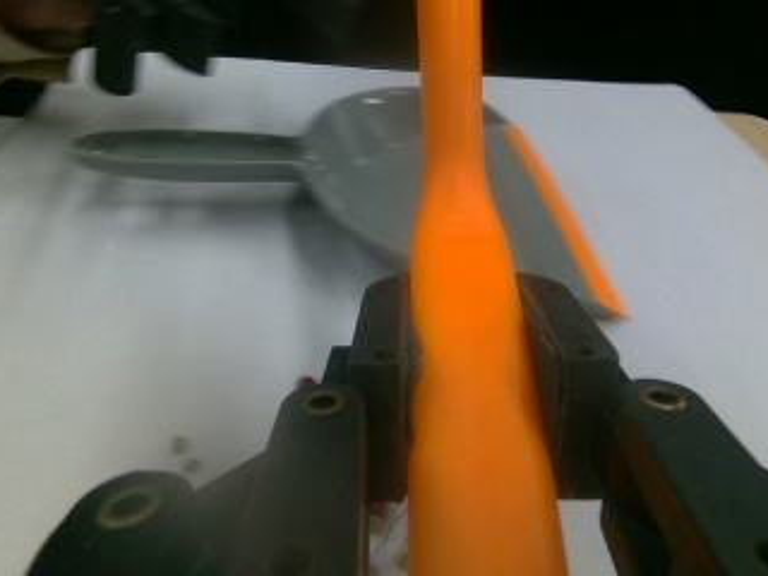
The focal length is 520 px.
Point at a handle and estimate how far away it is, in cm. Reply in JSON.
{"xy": [154, 154], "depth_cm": 23.7}
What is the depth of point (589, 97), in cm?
43.1
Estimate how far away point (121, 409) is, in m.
0.187
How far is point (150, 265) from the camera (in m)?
0.239
